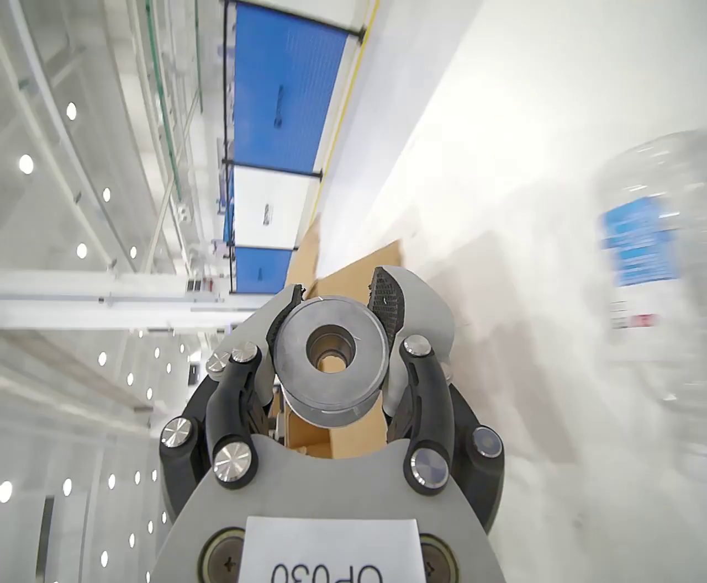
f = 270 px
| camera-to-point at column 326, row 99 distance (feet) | 9 |
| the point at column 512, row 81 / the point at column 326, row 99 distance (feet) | 10 |
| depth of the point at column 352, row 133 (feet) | 8 |
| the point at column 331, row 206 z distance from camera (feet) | 10 |
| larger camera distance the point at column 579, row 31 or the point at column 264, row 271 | point at column 264, row 271 |
